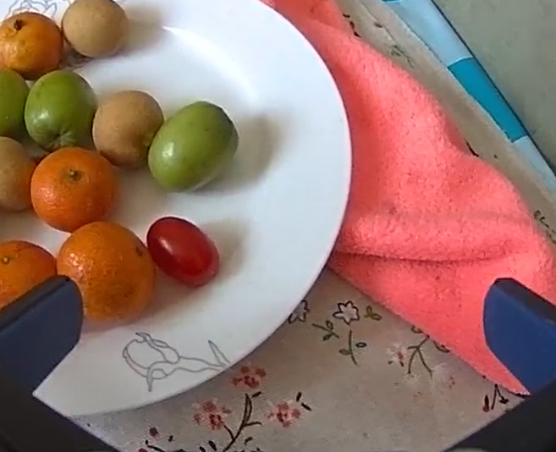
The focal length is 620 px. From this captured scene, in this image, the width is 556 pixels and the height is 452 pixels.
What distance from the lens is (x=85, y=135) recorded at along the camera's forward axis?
0.756 feet

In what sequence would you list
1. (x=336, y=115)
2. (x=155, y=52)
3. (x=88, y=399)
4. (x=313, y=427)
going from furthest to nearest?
(x=155, y=52), (x=336, y=115), (x=313, y=427), (x=88, y=399)

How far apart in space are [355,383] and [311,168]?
8.0cm

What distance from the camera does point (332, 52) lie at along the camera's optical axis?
0.27m

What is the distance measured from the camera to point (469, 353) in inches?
8.49

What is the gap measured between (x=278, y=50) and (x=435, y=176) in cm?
8.3

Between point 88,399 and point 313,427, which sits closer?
point 88,399

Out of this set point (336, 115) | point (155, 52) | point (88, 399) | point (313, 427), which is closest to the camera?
point (88, 399)

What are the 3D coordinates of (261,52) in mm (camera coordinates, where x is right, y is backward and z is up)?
(-7, -257, 72)

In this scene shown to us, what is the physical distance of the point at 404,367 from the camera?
0.23 m

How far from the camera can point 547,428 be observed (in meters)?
0.07

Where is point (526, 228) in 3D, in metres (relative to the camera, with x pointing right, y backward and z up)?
(0.088, -0.212, -0.003)

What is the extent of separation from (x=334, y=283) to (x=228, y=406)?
63mm

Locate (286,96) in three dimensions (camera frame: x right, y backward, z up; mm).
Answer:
(3, -247, 51)

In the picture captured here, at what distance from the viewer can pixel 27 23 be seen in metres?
0.24

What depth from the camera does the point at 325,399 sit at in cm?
21.7

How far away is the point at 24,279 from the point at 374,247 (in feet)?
0.39

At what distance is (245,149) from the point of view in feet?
0.79

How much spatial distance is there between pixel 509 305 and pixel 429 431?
4.65 inches

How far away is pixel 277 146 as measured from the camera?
0.24 meters

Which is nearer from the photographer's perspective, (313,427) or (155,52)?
(313,427)

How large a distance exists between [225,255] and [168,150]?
4.2 cm
